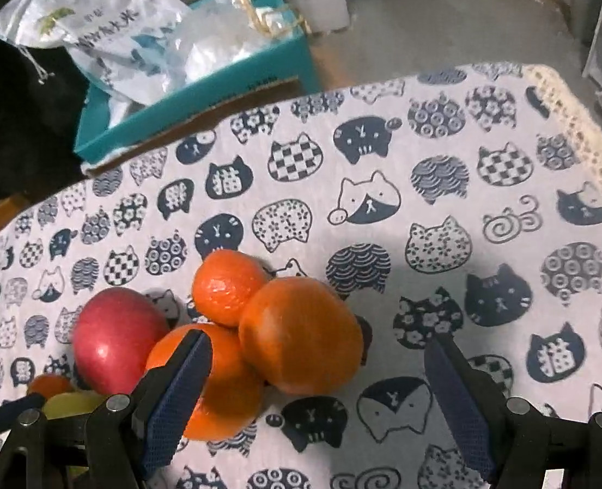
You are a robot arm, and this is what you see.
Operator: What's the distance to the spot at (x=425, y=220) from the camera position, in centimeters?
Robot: Approximately 20.4 centimeters
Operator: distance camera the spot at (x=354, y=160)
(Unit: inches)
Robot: Approximately 8.9 inches
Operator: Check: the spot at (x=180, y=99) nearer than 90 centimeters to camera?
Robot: Yes
